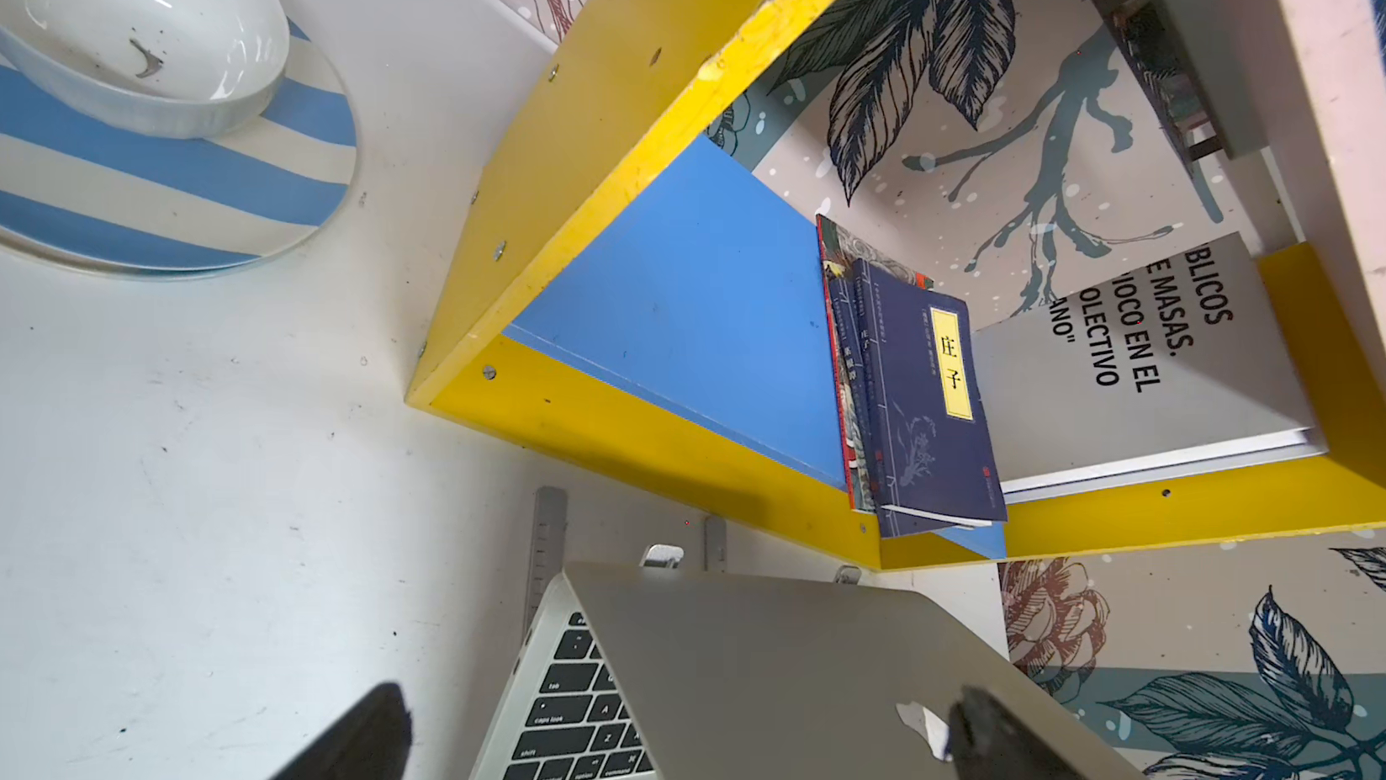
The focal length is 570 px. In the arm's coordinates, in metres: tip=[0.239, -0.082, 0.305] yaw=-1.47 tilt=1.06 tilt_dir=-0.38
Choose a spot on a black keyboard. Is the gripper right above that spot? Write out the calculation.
Black keyboard: at (579, 728)
Spot straight below the gripper: (337, 675)
Gap right in the image ~ 0.098 m
Gap up in the image ~ -0.023 m
Image right, in the arm's axes = (cos(yaw), sin(yaw)) = (cos(-1.47), sin(-1.47)) = (0.101, -0.995)
Image up, in the arm's axes = (-sin(yaw), cos(yaw)) = (0.995, 0.101)
Move = gap right * image right + gap up * image up = 0.098 * (0.101, -0.995) + (-0.023) * (0.995, 0.101) = (-0.013, -0.100) m
Target = tip + move = (0.239, -0.082) + (-0.013, -0.100) = (0.226, -0.182) m
Length of the move = sqrt((-0.013)**2 + (-0.100)**2) = 0.101 m
Lined up (within 0.02 m)? 0.101 >= 0.02, so no
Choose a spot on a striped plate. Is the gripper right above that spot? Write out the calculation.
Striped plate: at (150, 184)
Spot straight below the gripper: (337, 675)
Gap right in the image ~ -0.141 m
Gap up in the image ~ 0.227 m
Image right, in the arm's axes = (cos(yaw), sin(yaw)) = (cos(-1.47), sin(-1.47)) = (0.101, -0.995)
Image up, in the arm's axes = (-sin(yaw), cos(yaw)) = (0.995, 0.101)
Move = gap right * image right + gap up * image up = -0.141 * (0.101, -0.995) + 0.227 * (0.995, 0.101) = (0.212, 0.163) m
Target = tip + move = (0.239, -0.082) + (0.212, 0.163) = (0.451, 0.081) m
Length of the move = sqrt(0.212**2 + 0.163**2) = 0.267 m
Lined up (within 0.02 m)? 0.267 >= 0.02, so no
